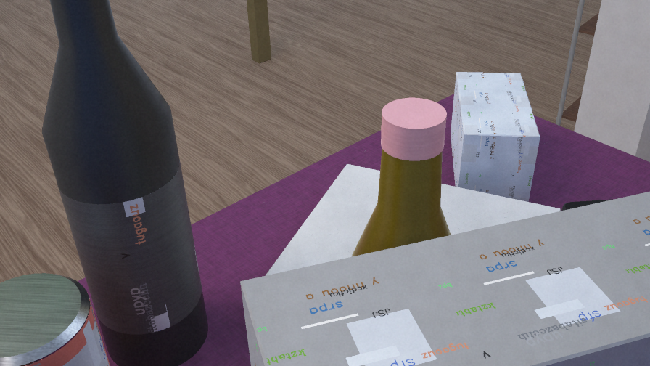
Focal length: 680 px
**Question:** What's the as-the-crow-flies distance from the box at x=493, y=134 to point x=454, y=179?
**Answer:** 8.9 centimeters

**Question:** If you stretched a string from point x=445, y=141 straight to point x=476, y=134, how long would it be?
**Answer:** 13.7 centimeters

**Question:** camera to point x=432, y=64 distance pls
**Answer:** 288.7 centimeters

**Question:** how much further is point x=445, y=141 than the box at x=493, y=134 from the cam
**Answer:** 13.8 centimeters

